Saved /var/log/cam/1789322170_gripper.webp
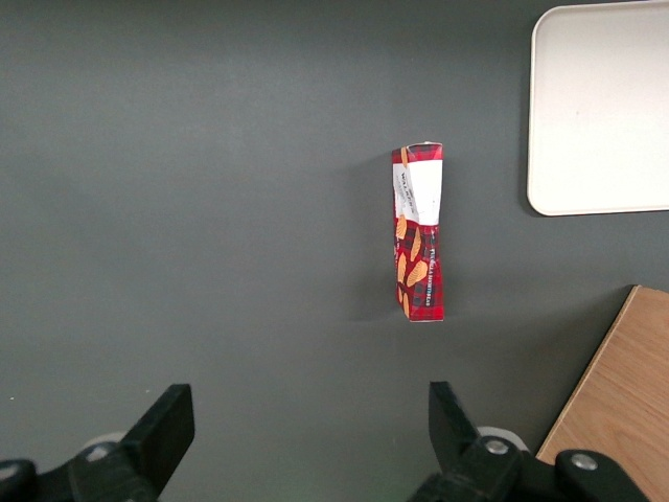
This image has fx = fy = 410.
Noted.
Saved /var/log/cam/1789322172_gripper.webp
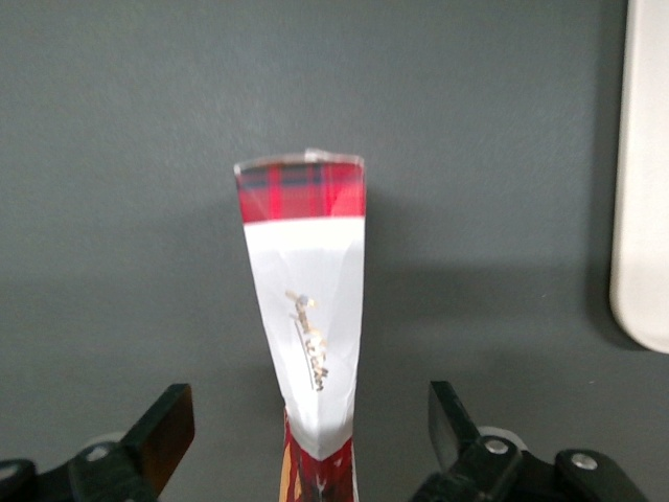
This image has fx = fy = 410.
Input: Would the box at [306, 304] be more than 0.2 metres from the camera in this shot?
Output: no
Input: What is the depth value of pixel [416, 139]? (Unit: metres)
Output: approx. 0.221 metres
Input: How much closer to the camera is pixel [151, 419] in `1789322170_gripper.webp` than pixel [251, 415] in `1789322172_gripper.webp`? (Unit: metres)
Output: 0.119 metres
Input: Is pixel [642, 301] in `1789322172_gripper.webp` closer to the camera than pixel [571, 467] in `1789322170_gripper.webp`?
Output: no
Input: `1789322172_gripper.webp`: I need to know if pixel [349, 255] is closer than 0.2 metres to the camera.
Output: yes
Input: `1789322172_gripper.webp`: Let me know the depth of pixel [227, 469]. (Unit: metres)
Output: approx. 0.244 metres
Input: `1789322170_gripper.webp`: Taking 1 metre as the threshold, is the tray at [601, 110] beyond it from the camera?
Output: no
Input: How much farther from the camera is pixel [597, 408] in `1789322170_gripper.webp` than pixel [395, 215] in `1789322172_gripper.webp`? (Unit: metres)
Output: 0.333 metres
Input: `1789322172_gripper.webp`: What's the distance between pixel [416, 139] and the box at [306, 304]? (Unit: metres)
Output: approx. 0.138 metres
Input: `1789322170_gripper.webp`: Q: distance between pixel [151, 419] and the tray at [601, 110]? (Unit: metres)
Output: approx. 0.638 metres
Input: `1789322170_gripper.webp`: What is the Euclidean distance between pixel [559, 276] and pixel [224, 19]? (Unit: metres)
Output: approx. 0.583 metres
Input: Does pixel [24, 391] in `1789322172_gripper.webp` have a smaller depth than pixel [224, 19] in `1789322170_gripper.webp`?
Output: yes
